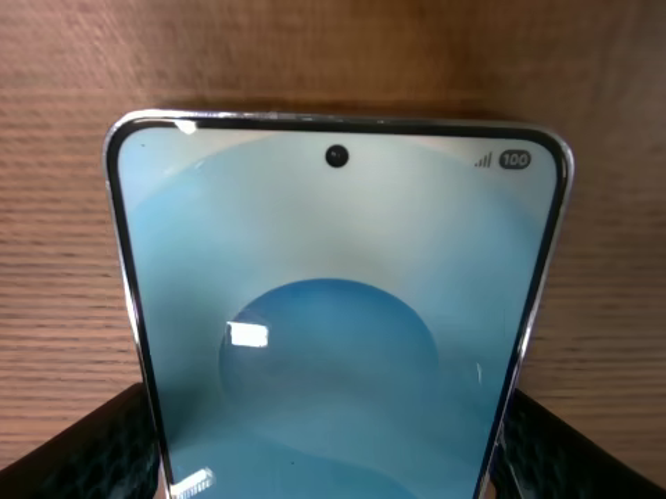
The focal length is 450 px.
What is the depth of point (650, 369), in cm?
10.1
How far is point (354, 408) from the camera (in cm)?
8.6
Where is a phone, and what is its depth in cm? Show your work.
Location: (335, 240)
Endpoints: (128, 304), (536, 304)
Size in the image = 536 - 128 = 408 px
Actual size: about 7.1 cm
Distance from the camera = focal length * actual size / size in the image = 450 * 7.1 / 408 = 7.8 cm
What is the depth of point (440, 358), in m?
0.081
